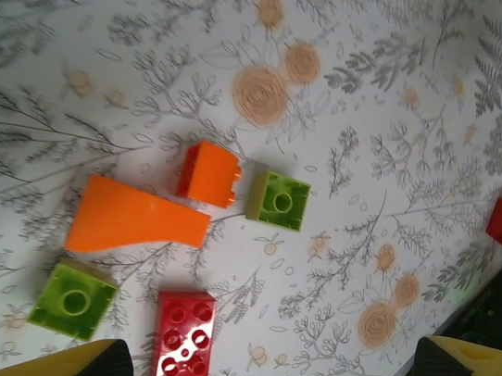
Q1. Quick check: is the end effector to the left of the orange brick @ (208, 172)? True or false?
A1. False.

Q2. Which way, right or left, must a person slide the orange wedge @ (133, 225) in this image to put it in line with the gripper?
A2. right

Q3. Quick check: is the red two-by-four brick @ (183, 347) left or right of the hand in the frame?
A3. left

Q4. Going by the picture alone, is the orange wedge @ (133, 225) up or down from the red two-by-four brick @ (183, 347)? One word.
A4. up

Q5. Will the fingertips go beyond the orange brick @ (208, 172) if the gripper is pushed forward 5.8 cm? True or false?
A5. False.

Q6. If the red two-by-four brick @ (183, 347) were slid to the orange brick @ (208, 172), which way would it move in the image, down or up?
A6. up

